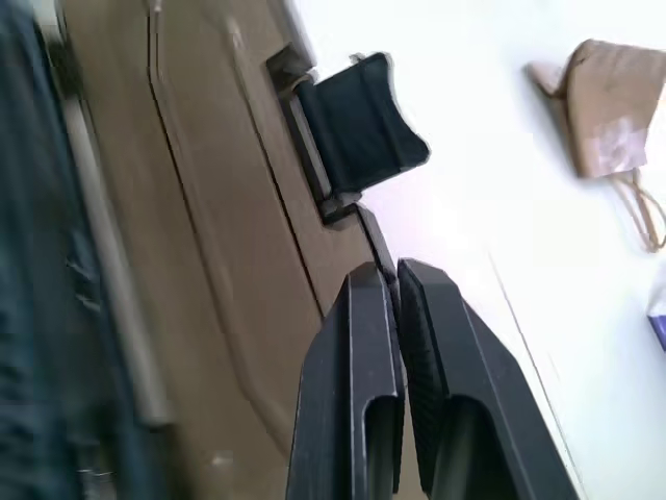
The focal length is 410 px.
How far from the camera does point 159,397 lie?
0.142 metres

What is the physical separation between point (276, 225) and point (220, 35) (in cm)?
5.8

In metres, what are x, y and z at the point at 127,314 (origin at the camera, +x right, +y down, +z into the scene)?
(-0.073, 0.024, 0.149)

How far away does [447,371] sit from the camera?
2.44 inches

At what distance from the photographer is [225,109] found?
123 millimetres

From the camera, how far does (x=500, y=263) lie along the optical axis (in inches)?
12.20

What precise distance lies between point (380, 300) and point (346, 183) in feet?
0.131

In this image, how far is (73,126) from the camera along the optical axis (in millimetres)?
162

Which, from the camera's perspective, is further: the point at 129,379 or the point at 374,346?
the point at 129,379

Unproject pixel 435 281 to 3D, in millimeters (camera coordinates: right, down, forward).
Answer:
(21, 6, 80)

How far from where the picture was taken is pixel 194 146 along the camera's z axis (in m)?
0.136

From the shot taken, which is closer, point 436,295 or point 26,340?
point 436,295

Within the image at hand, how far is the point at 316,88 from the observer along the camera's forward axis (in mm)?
110

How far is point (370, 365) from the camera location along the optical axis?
6.4cm

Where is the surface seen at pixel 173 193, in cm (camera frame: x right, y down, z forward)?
(-5.5, -2.0, 14.5)

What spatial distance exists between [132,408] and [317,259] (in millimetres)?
83

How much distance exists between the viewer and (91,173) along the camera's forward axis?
16.0 centimetres

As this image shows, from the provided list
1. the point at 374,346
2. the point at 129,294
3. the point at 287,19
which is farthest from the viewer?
the point at 129,294

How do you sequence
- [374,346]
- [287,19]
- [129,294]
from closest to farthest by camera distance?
[374,346] < [287,19] < [129,294]

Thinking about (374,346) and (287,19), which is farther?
(287,19)

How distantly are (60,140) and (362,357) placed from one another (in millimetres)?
155

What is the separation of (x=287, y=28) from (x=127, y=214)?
93 mm

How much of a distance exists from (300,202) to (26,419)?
0.109 m
